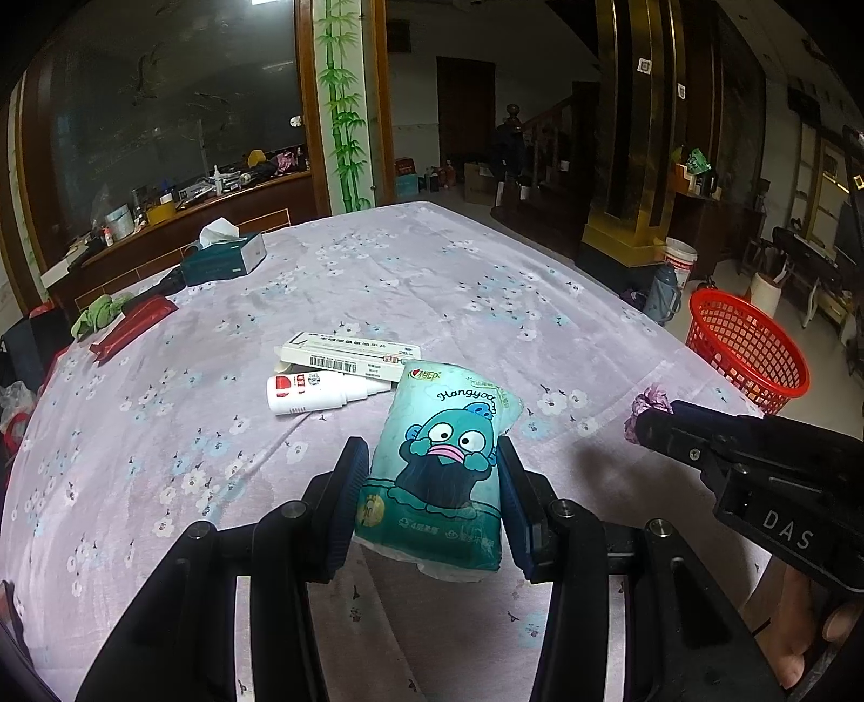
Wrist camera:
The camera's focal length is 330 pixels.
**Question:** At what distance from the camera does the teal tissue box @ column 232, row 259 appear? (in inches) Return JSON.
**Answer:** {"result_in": 17.5}

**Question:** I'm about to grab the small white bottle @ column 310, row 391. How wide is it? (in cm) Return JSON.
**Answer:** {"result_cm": 2.8}

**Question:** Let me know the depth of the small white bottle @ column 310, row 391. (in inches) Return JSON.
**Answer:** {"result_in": 8.9}

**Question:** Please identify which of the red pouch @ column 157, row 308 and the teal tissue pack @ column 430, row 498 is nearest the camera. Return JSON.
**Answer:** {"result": "teal tissue pack"}

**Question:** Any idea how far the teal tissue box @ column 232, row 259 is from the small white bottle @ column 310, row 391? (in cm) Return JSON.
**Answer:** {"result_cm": 36.6}

